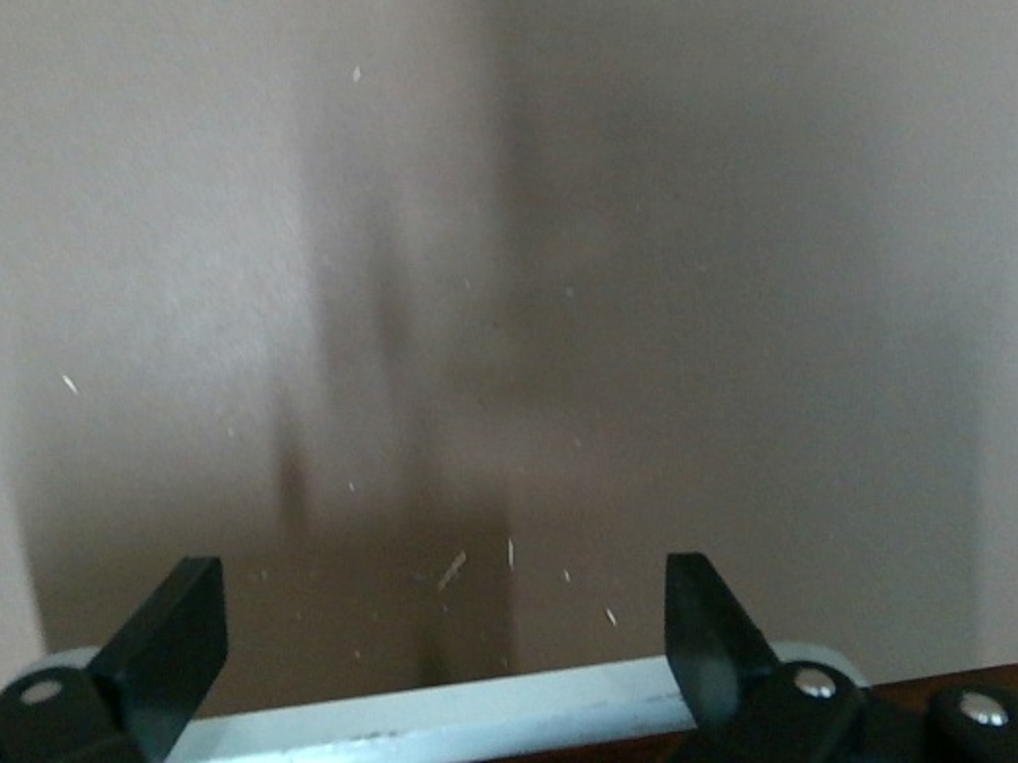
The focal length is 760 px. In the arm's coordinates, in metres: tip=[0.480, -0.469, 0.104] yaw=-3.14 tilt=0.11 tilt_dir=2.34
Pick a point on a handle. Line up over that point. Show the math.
Handle: at (449, 710)
Going straight down, the gripper lands at: (439, 422)
Gap right in the picture ~ 0.000 m
Gap up in the picture ~ -0.015 m
Picture right, in the arm's axes = (cos(yaw), sin(yaw)) = (cos(-3.14), sin(-3.14)) = (-1.000, -0.002)
Picture up, in the arm's axes = (-sin(yaw), cos(yaw)) = (0.002, -1.000)
Move = gap right * picture right + gap up * picture up = 0.000 * (-1.000, -0.002) + (-0.015) * (0.002, -1.000) = (0.000, 0.015) m
New position = tip + move = (0.480, -0.469) + (0.000, 0.015) = (0.480, -0.454) m
Length of the move = sqrt(0.000**2 + 0.015**2) = 0.015 m
Lined up to begin with (within 0.02 m)? 0.015 < 0.02, so yes
